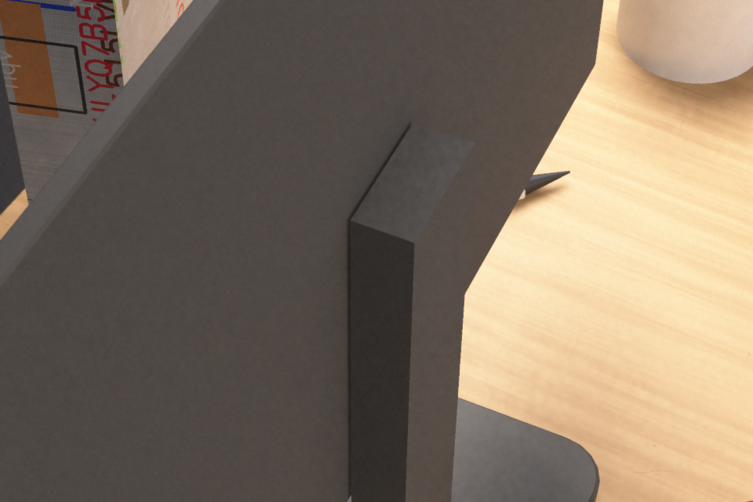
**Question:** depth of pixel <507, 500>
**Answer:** 91.2 centimeters

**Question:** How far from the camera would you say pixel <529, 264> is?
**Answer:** 102.6 centimeters

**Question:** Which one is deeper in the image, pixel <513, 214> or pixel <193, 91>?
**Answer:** Pixel <513, 214>

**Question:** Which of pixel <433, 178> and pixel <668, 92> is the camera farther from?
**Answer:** Pixel <668, 92>

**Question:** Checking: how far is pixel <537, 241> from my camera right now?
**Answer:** 103.7 centimeters

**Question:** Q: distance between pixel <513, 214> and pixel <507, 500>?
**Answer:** 19.9 centimeters

